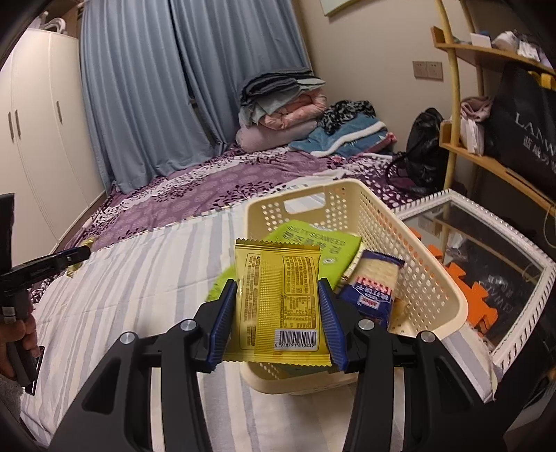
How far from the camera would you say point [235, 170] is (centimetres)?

~117.4 centimetres

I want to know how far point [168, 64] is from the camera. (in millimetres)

~1047 millimetres

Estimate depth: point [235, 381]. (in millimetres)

~204 millimetres

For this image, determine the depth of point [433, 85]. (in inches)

~22.7 inches

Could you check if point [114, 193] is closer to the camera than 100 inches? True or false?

true

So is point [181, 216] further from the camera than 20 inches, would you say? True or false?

true

